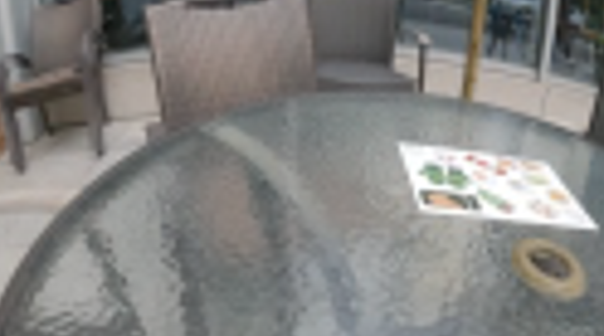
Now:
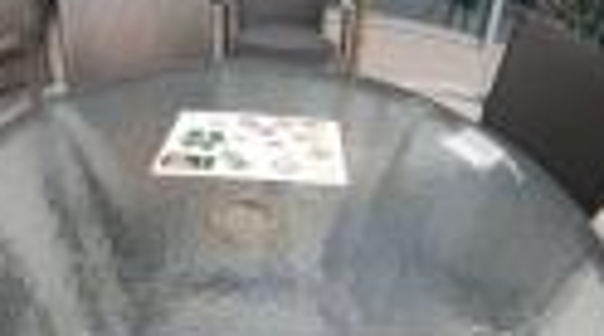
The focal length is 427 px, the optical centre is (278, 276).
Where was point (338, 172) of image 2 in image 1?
[583, 216]
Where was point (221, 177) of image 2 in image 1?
[499, 220]
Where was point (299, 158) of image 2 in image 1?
[547, 201]
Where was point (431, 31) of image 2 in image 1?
[490, 64]
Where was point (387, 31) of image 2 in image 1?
[444, 65]
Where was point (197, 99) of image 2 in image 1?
[400, 130]
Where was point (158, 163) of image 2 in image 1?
[419, 200]
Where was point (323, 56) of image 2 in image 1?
[403, 91]
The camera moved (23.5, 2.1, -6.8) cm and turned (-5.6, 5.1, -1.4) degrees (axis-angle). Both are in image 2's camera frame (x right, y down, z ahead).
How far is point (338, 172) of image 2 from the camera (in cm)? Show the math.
In image 1: (583, 216)
Lens distortion: too large to triangulate
Depth: about 46.2 cm
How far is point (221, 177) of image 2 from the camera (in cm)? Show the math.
In image 1: (499, 220)
Lens distortion: too large to triangulate
Depth: about 44.2 cm
